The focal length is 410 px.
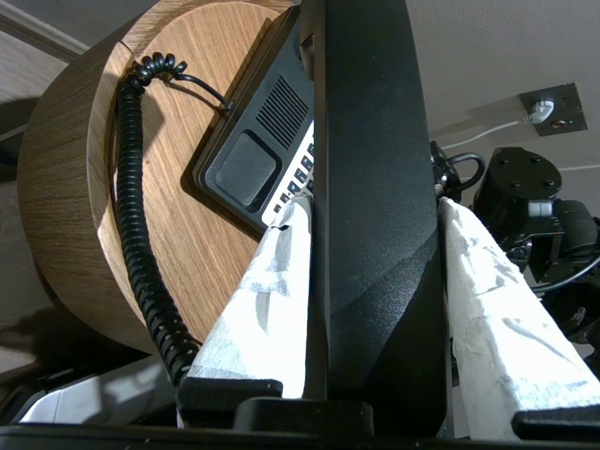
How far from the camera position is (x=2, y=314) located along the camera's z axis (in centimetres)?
78.2

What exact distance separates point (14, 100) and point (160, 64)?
2.026 ft

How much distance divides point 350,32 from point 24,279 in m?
0.874

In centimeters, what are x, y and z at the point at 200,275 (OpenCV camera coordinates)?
(-8.5, 4.4, 36.4)

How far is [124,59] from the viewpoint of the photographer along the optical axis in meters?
0.314

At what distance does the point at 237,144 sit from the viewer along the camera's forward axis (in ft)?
1.149

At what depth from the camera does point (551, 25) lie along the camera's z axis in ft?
1.734

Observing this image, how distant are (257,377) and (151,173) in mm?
291

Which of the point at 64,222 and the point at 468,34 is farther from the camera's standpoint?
the point at 468,34

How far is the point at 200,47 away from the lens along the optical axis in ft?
1.213

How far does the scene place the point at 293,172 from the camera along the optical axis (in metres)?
0.395

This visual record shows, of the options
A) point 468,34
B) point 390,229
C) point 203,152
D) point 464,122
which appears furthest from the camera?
point 464,122

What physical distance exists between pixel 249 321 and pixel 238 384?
1.2 centimetres

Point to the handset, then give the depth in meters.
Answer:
(372, 187), 0.106 meters

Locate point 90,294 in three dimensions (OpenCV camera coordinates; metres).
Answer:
(-0.162, 0.054, 0.332)

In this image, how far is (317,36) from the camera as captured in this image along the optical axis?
13.5 cm

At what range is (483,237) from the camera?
9.3 cm
